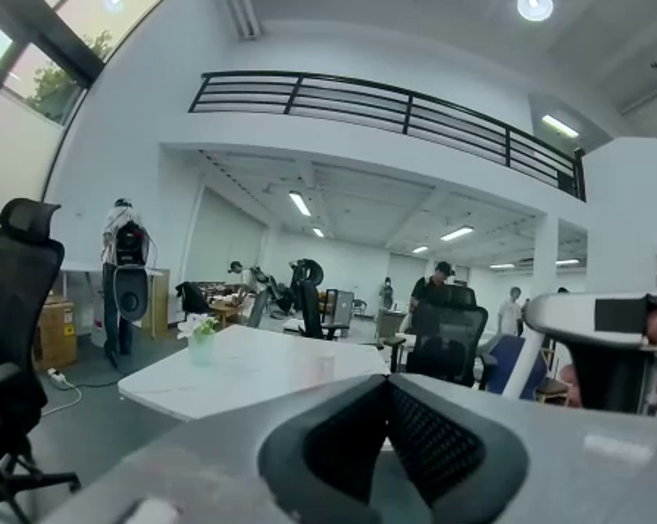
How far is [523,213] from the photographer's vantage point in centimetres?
260.9

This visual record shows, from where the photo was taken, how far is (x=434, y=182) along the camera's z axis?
2313mm

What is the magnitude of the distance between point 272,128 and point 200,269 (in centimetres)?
300.4

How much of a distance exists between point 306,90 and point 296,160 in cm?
98.2

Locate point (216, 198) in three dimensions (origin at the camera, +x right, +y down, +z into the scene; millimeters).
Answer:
(-2240, -1227, 4263)

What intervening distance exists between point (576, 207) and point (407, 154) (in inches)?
107.12

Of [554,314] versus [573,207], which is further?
[573,207]

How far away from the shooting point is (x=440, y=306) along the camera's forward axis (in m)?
1.454

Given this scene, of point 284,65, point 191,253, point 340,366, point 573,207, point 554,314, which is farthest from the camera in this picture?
point 191,253

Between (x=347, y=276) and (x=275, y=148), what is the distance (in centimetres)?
401.5

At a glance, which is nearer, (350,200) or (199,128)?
(199,128)

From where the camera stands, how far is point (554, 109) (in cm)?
216.6

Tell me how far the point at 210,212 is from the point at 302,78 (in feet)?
9.419

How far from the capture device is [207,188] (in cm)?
391.3

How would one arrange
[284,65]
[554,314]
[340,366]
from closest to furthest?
1. [554,314]
2. [340,366]
3. [284,65]

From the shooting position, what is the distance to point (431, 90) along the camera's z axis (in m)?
2.478

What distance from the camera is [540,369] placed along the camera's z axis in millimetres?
1046

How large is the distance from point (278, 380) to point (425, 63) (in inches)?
164.87

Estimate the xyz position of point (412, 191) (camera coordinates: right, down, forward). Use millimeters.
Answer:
(1246, -1092, 3120)

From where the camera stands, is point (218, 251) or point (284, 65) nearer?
point (284, 65)

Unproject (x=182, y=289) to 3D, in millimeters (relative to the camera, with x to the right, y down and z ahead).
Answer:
(-2281, 425, 3297)

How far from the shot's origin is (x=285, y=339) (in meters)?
0.991

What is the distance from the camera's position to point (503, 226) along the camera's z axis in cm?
338.8
